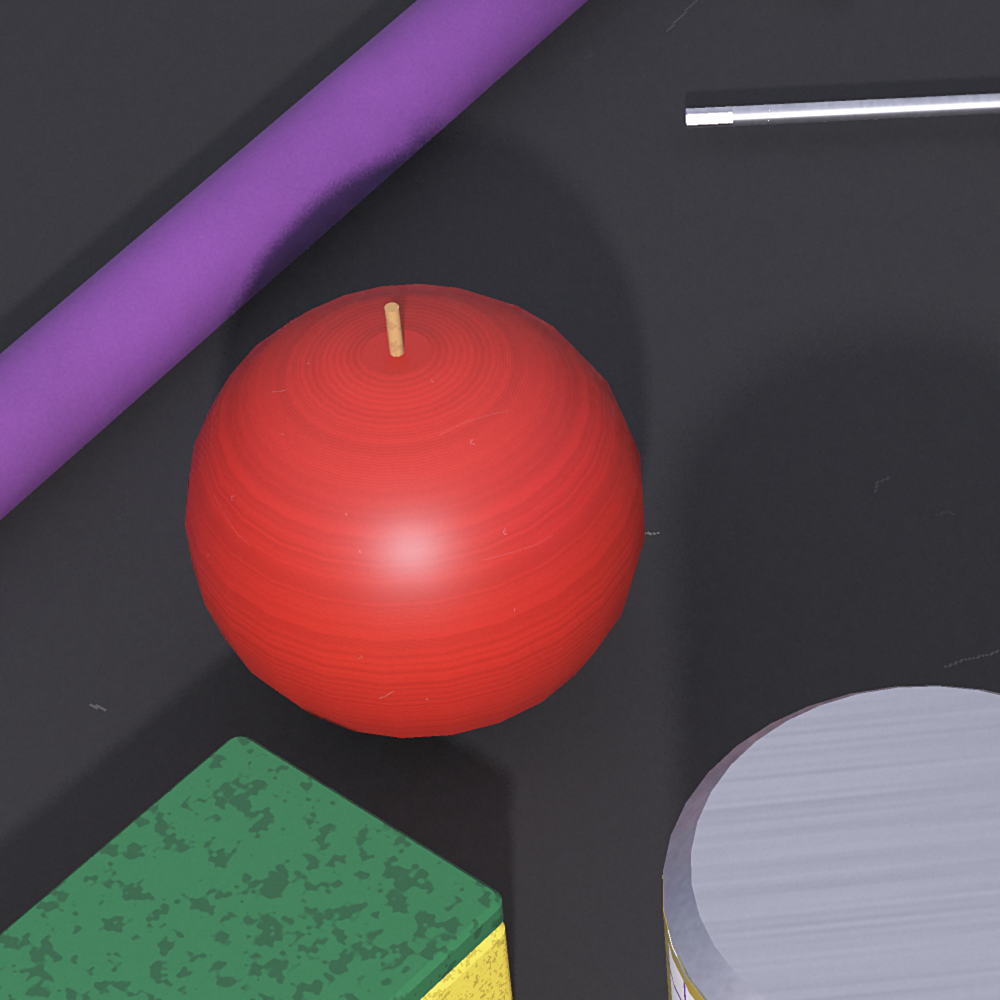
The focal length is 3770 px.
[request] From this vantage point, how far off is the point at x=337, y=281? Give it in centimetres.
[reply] Around 78.5 cm.
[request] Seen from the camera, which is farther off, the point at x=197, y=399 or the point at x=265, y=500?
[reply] The point at x=197, y=399.
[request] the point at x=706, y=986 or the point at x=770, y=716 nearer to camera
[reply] The point at x=706, y=986.
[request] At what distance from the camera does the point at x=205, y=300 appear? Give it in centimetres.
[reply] Around 75.7 cm.
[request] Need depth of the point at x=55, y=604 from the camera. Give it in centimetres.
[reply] Around 72.1 cm.
